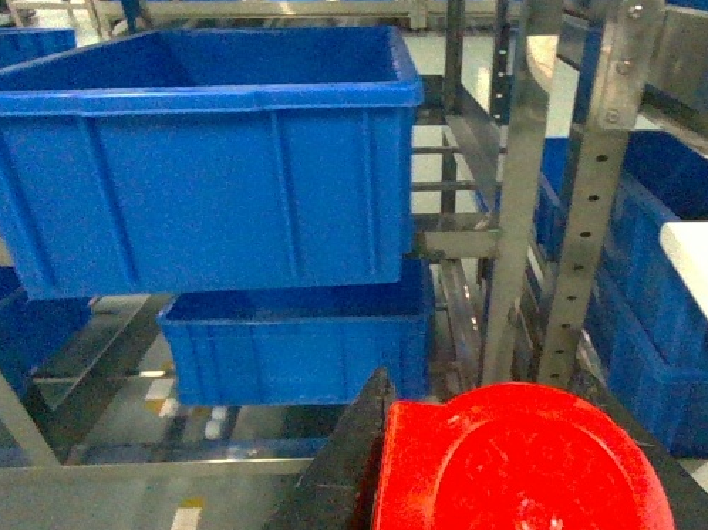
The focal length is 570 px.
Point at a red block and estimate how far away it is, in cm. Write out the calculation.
Pixel: (512, 483)
Edges: (380, 485), (660, 485)
Span in pixels = 660 - 380 = 280 px
True span: about 3.2 cm
Depth = focal length * true span / span in pixels = 570 * 3.2 / 280 = 6.5 cm
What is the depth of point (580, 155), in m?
0.60
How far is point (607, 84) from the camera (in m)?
0.55
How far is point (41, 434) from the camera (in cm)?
79.7
